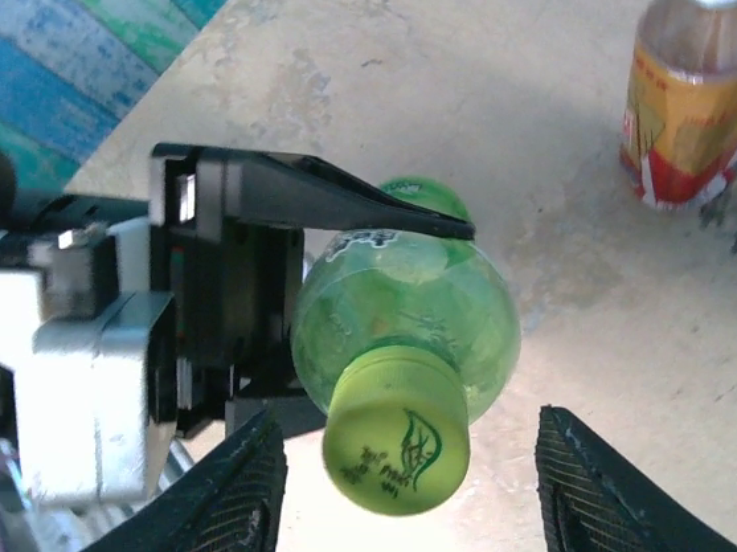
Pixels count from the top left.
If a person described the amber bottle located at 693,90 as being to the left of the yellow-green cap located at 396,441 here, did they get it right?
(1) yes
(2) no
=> 2
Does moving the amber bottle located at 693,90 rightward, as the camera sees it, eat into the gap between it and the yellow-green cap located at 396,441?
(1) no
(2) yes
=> 1
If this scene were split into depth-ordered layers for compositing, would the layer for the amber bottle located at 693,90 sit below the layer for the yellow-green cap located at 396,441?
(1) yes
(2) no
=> 1
